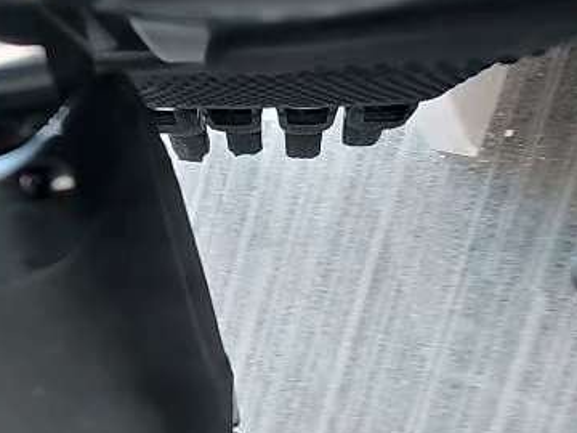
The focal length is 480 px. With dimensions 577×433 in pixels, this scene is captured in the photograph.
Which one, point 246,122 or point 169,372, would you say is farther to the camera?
point 246,122

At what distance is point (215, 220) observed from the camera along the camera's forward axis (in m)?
0.78

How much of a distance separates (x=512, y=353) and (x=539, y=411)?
0.222ft

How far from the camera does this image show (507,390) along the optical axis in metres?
0.56

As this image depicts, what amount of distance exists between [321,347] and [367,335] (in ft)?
0.23

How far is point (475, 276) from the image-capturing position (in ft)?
1.95

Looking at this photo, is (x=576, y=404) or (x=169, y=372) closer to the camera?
(x=169, y=372)

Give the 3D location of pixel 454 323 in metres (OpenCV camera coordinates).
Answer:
(0.203, 0.133, 0.599)

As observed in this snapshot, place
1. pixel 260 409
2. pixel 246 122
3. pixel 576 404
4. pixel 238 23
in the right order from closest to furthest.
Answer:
pixel 238 23 → pixel 246 122 → pixel 576 404 → pixel 260 409

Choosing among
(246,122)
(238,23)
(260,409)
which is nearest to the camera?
(238,23)

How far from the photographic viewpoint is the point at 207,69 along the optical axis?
6.6cm

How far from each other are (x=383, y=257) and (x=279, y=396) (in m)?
0.25

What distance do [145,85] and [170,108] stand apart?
0.02 meters

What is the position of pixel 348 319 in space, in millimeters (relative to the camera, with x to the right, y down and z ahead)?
(80, 143, 659)

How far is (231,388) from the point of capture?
0.08 meters

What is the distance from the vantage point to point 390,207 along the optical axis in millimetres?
652

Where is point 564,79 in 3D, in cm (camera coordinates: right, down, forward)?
(31.4, -15.5, 57.6)

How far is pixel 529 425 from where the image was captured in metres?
0.55

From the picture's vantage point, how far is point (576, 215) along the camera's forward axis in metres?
0.56

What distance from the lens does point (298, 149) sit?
0.15 meters

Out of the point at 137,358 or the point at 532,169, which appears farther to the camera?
the point at 532,169

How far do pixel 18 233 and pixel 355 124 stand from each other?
10.5 centimetres

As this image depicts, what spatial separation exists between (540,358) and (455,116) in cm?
29.0
